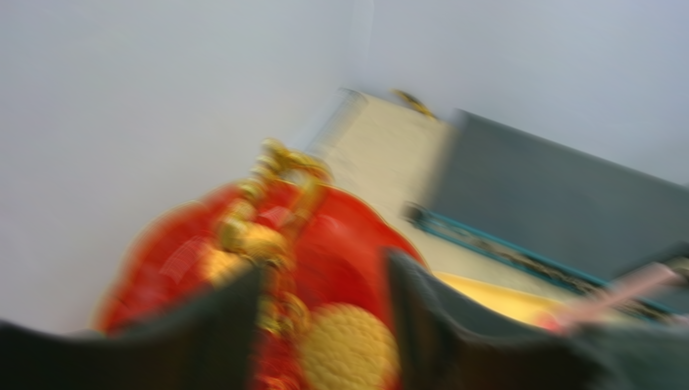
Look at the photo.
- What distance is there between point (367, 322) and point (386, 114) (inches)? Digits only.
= 23.6
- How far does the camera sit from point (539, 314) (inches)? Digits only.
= 17.8
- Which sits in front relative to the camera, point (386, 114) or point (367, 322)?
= point (367, 322)
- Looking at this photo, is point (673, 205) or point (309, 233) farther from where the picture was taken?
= point (673, 205)
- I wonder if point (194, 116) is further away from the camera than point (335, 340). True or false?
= true
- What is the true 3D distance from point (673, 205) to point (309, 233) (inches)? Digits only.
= 26.7
